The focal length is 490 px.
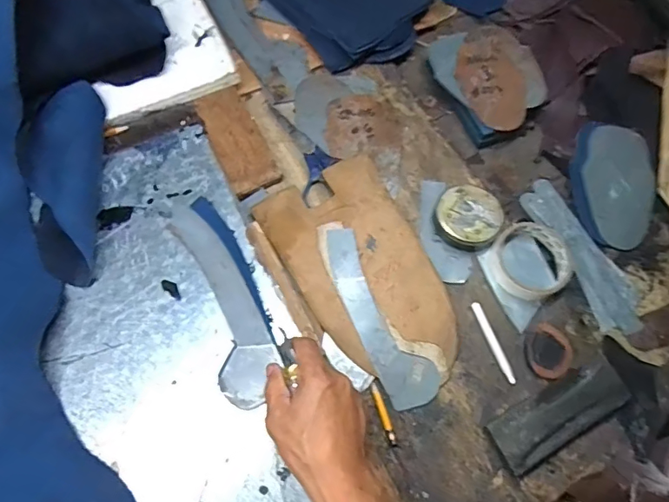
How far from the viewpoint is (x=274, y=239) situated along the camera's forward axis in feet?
1.793

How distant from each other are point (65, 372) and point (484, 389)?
41.4 cm

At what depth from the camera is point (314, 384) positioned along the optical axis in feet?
1.326

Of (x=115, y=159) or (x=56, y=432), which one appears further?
(x=115, y=159)

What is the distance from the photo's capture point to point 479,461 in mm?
479

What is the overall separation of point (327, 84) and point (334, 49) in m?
0.055

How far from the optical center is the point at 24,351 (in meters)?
0.469

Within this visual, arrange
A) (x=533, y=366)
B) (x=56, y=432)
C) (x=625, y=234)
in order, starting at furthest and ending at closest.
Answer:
(x=625, y=234)
(x=533, y=366)
(x=56, y=432)

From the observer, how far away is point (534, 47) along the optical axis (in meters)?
0.692

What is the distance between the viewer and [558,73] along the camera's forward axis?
657mm

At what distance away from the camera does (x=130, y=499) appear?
434 millimetres

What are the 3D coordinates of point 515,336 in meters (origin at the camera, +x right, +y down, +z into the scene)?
(0.194, 0.092, 0.528)

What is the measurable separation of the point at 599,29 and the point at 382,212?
0.382 m

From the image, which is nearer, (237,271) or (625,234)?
(237,271)

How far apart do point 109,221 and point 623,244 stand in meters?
0.600

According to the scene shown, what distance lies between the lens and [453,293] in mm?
540

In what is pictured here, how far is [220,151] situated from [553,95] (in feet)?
1.481

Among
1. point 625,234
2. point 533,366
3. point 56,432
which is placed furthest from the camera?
point 625,234

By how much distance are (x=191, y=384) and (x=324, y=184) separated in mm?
264

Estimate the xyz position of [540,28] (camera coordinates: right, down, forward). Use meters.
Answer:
(0.287, -0.310, 0.687)

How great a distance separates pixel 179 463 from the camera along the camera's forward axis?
44.8 cm

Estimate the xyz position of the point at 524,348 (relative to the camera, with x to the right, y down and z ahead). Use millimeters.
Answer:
(202, 104, 524)

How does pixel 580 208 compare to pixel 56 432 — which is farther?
pixel 580 208
